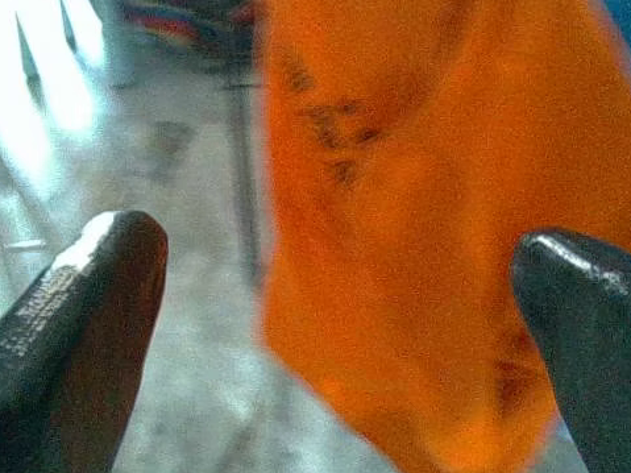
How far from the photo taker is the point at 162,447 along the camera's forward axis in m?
0.82

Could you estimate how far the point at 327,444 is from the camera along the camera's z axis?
844 mm

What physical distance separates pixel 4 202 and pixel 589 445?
66.0 centimetres

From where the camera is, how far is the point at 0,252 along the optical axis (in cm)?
60.0

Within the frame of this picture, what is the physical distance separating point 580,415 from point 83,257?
0.255ft

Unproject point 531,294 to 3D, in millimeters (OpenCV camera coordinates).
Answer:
(39, 10, 98)

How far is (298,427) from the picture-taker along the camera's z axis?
85.7 cm

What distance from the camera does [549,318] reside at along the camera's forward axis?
0.09 meters

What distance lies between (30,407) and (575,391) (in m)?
0.08

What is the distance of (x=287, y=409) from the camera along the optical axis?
0.88 meters

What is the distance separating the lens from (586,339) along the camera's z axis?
0.08m

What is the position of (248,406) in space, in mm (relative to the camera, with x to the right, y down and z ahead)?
(-107, 272, 873)

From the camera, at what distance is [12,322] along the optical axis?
0.07m

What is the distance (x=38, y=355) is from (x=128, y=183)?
1.21 meters

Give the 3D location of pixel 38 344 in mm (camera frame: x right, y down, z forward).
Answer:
(-32, 12, 62)

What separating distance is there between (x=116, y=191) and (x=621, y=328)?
1207mm

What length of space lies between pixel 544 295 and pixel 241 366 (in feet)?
2.84

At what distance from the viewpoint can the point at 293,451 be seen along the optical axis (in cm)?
83.3
